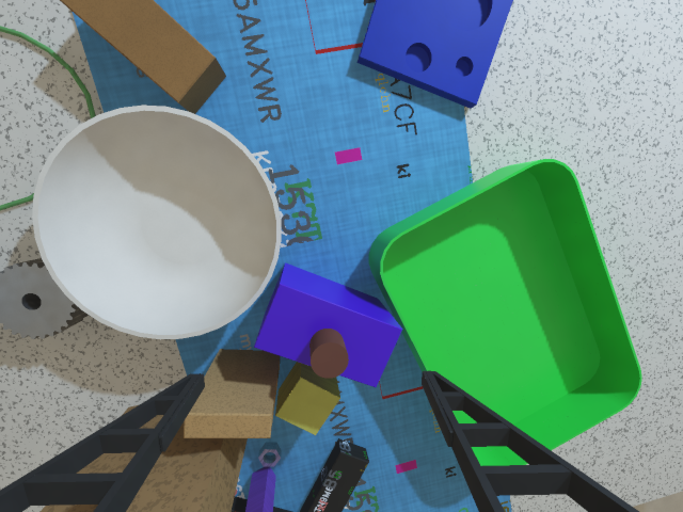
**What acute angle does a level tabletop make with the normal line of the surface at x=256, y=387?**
0°

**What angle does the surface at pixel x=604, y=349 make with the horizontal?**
89°

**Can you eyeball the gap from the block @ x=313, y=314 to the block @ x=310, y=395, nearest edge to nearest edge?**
1in

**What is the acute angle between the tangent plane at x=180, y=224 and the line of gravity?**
90°

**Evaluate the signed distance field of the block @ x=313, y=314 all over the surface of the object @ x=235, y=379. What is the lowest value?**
1in

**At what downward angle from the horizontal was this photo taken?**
78°

